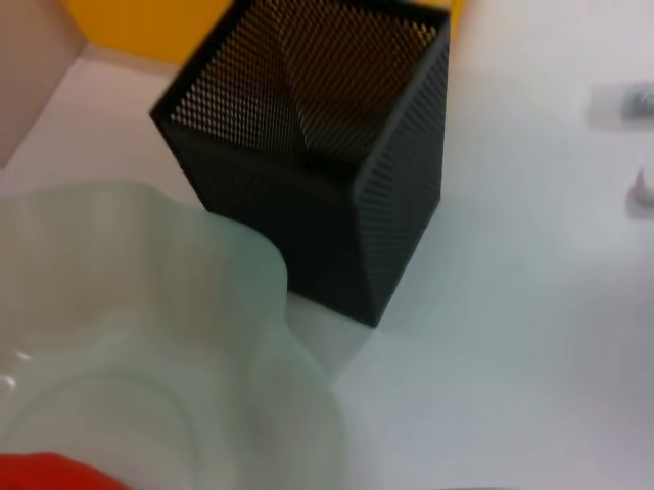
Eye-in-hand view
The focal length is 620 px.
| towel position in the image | Can't see any towel |
| estimated depth of the spot at pixel column 382, row 315 (cm) | 27 |
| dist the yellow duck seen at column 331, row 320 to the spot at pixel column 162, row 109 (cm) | Not in frame |
| can see the pen holder | Yes |
